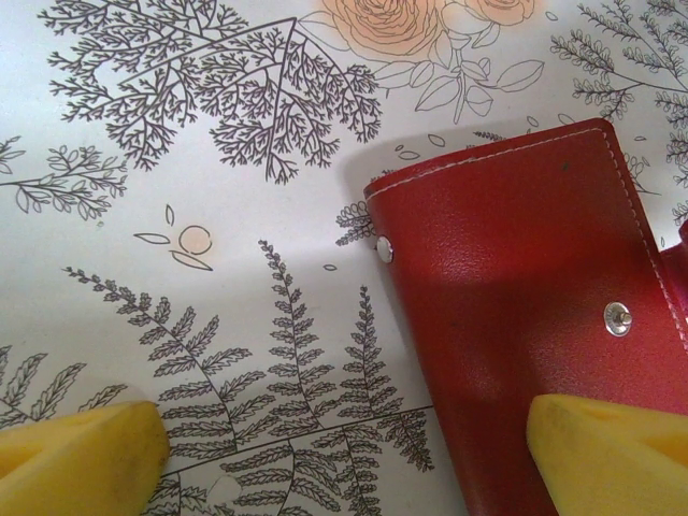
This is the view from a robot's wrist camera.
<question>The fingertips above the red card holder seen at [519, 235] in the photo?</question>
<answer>No.</answer>
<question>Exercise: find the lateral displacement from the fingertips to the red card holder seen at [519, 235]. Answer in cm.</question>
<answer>4.0 cm to the right to line up with the red card holder seen at [519, 235].</answer>
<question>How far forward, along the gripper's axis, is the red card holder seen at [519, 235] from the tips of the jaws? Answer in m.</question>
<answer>0.024 m from the fingertips.</answer>
